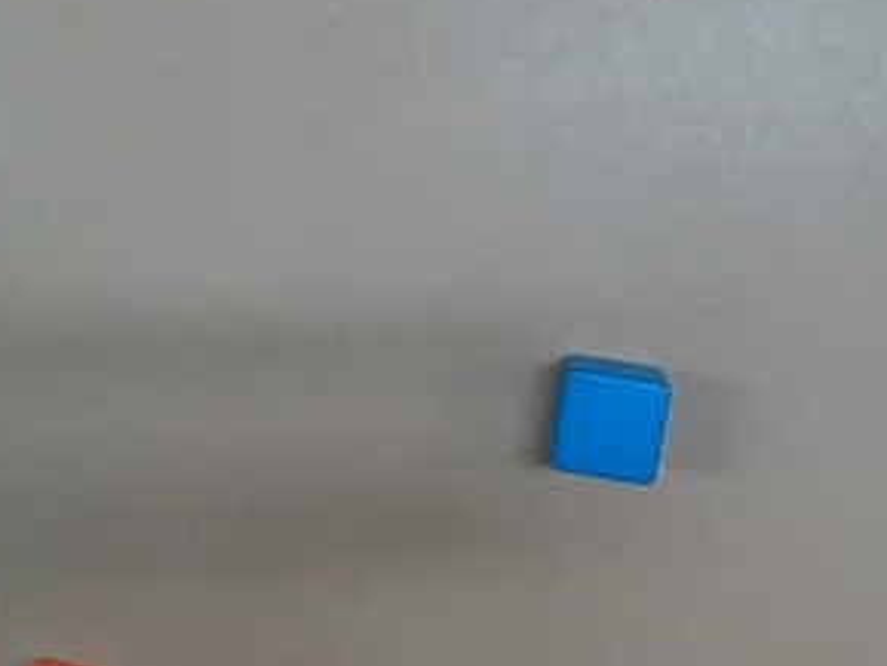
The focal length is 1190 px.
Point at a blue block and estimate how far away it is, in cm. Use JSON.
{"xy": [615, 415], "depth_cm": 56.0}
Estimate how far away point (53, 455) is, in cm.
61.3
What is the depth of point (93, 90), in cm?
57.9
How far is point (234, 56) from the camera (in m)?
0.577
